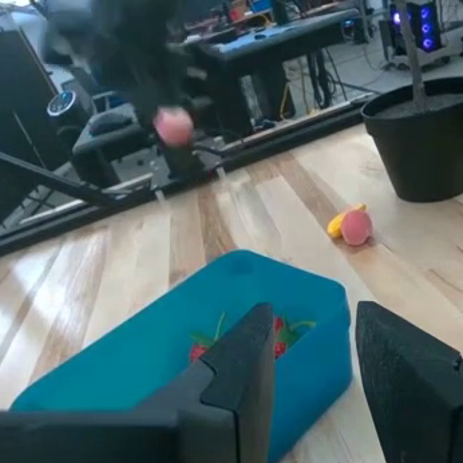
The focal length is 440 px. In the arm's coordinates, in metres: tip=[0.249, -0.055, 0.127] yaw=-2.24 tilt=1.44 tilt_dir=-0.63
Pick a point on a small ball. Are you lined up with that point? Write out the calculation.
Small ball: at (357, 226)
Spot straight below the gripper: below the picture
Error right in the picture ~ 0.037 m
Error up in the picture ~ 0.287 m
Picture right, in the arm's axes = (cos(yaw), sin(yaw)) = (cos(-2.24), sin(-2.24)) = (-0.620, -0.784)
Picture up, in the arm's axes = (-sin(yaw), cos(yaw)) = (0.784, -0.620)
Move = error right * picture right + error up * picture up = 0.037 * (-0.620, -0.784) + 0.287 * (0.784, -0.620) = (0.202, -0.207) m
Target = tip + move = (0.249, -0.055) + (0.202, -0.207) = (0.451, -0.262) m
Distance to move = sqrt(0.202**2 + (-0.207)**2) = 0.289 m
Lined up (within 0.02 m)? 0.289 >= 0.02, so no
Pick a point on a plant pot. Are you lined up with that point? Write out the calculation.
Plant pot: at (426, 141)
Spot straight below the gripper: below the picture
Error right in the picture ~ 0.117 m
Error up in the picture ~ 0.318 m
Picture right, in the arm's axes = (cos(yaw), sin(yaw)) = (cos(-2.24), sin(-2.24)) = (-0.620, -0.784)
Picture up, in the arm's axes = (-sin(yaw), cos(yaw)) = (0.784, -0.620)
Move = error right * picture right + error up * picture up = 0.117 * (-0.620, -0.784) + 0.318 * (0.784, -0.620) = (0.177, -0.289) m
Target = tip + move = (0.249, -0.055) + (0.177, -0.289) = (0.426, -0.344) m
Distance to move = sqrt(0.177**2 + (-0.289)**2) = 0.339 m
Lined up (within 0.02 m)? 0.339 >= 0.02, so no
